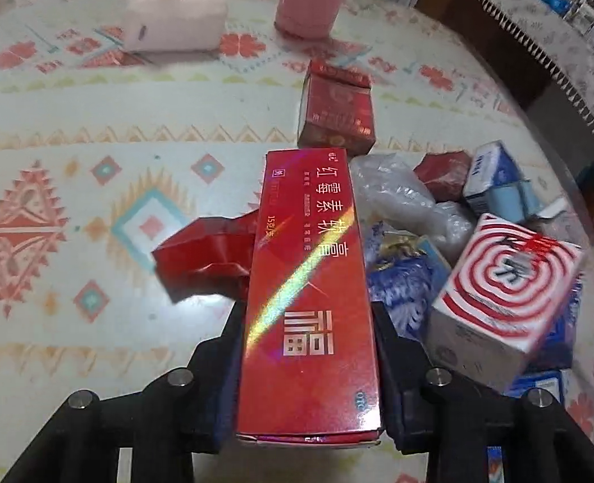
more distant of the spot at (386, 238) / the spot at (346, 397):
spot at (386, 238)
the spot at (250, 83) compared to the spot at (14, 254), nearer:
spot at (14, 254)
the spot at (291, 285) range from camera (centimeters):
10.8
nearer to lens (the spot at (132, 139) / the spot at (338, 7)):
spot at (132, 139)
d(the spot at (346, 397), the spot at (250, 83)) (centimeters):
27.0
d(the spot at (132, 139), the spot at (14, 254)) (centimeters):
11.7
